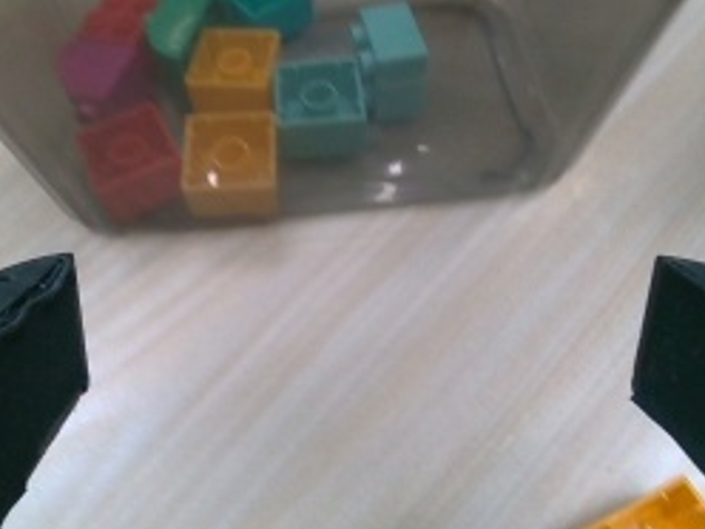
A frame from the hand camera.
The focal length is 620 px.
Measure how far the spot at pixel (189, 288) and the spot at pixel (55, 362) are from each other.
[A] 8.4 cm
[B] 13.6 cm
B
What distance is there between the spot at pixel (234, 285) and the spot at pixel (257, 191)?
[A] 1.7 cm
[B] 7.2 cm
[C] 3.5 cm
C
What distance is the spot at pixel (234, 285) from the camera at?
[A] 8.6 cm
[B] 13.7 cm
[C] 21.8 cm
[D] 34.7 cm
C
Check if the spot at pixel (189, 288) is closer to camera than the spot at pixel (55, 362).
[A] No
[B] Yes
A
